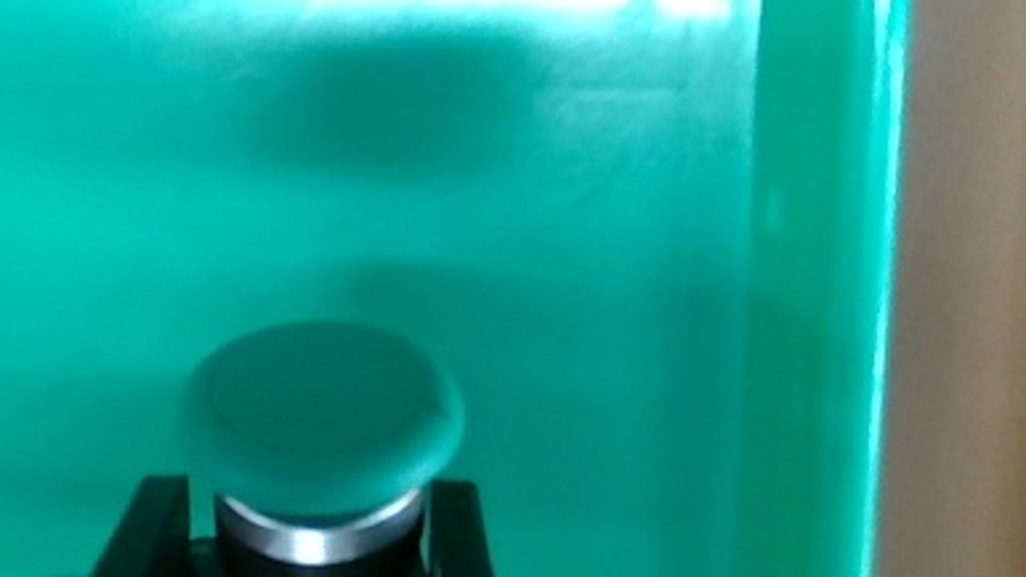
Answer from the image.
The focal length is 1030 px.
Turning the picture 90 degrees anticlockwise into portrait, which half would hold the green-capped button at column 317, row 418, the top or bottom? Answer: bottom
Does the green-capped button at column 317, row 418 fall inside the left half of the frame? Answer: yes
